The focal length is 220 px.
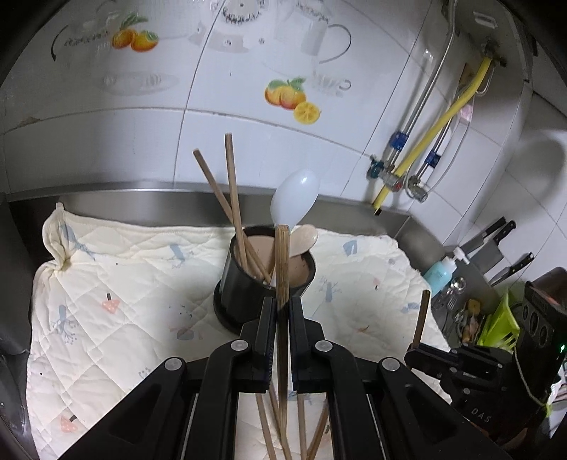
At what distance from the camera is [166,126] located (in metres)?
0.23

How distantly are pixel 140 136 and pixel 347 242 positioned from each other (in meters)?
0.45

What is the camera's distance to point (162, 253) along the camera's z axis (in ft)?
1.01

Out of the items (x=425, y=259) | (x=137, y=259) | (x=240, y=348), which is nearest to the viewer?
(x=240, y=348)

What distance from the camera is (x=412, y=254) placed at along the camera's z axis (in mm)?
606

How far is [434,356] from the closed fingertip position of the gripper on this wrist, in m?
0.15

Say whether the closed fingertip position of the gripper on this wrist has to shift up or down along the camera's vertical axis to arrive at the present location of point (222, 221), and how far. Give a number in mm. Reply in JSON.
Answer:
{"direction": "up", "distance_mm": 74}

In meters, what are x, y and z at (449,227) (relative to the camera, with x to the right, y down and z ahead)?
(0.486, -0.053, 0.509)

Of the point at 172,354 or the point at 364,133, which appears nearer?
the point at 172,354

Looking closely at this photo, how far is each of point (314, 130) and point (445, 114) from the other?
305 mm

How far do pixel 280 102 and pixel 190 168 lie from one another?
0.16m

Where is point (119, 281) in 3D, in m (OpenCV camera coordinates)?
(-0.236, 0.052, 0.247)

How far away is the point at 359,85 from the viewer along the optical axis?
0.28 m

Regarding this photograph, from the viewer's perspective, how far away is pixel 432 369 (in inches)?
5.25

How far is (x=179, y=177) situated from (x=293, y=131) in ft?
0.61

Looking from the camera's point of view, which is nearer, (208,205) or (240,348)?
(240,348)

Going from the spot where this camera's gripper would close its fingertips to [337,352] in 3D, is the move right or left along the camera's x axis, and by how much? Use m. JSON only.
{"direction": "right", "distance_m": 0.021}

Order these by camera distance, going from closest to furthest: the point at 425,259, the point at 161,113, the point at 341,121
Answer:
1. the point at 161,113
2. the point at 341,121
3. the point at 425,259

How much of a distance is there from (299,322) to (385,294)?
41.2 cm

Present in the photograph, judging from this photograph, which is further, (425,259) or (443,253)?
(425,259)

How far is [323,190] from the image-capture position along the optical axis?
0.42m

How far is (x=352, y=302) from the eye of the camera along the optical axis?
0.39 m

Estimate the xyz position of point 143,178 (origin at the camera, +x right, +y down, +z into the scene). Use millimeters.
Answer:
(-202, -97, 257)

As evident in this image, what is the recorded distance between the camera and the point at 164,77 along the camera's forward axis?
176 millimetres

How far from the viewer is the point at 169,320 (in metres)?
0.24

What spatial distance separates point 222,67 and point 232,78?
22mm

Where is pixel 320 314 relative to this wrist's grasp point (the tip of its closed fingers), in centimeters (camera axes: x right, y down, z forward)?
(6.1, 7.9, 21.6)
